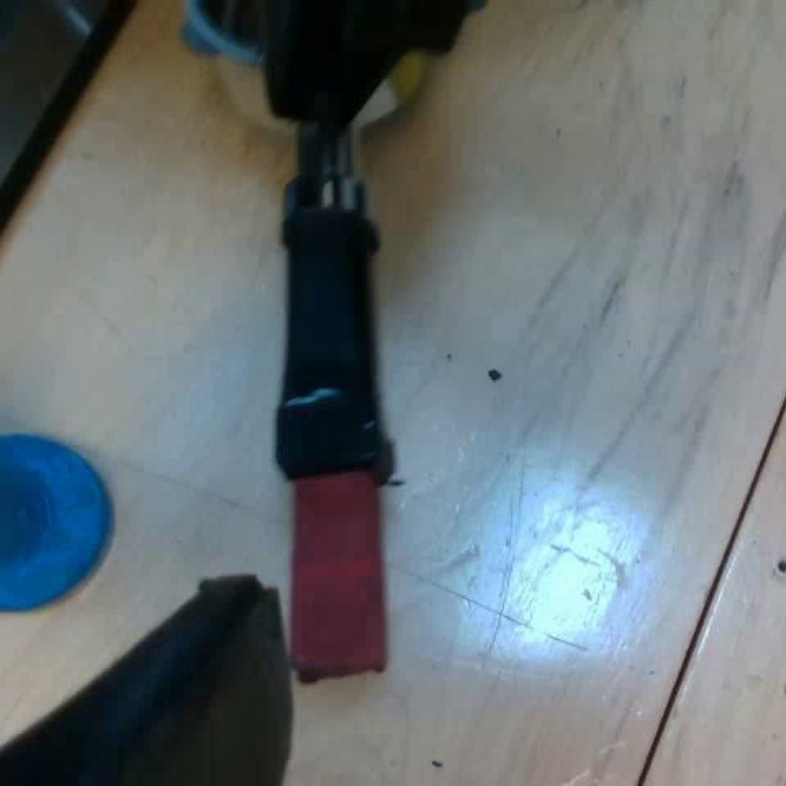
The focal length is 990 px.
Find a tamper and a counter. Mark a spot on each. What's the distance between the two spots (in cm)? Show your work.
Tamper: pixel (35, 521), depth ≈ 27.0 cm
Counter: pixel (644, 246), depth ≈ 32.5 cm
Offset across the image ≈ 19.1 cm
Depth offset = 32.5 - 27.0 = 5.5 cm
Distance = √(offset across the image² + depth offset²) = √(19.1² + 5.5²) = 19.9 cm
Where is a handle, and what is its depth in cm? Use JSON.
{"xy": [331, 352], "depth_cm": 25.0}
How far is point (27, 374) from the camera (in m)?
0.305
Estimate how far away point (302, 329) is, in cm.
25.2
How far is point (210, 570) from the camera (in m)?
0.293
